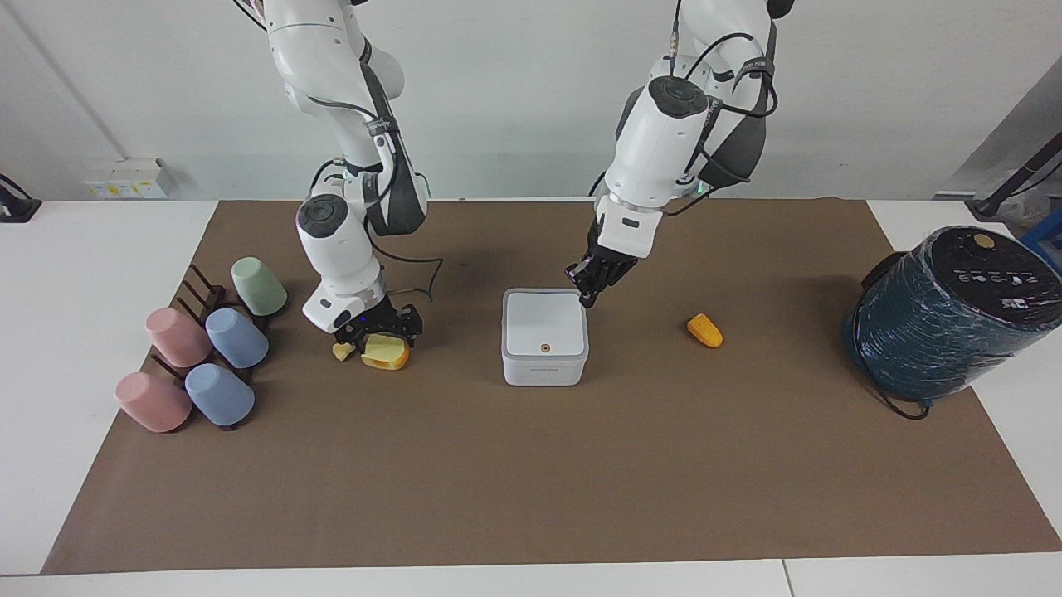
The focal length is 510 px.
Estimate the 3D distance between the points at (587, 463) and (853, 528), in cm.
43.7
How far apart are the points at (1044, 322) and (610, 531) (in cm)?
72.3
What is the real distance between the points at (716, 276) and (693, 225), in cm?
15.7
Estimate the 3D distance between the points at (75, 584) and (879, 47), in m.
2.335
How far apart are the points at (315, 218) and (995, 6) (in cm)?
204.3
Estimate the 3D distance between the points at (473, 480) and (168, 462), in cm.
51.4
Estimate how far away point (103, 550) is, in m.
0.776
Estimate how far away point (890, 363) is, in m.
0.912
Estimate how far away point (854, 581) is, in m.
0.779
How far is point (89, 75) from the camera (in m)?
1.583
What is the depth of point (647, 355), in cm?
100.1
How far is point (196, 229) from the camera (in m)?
1.163
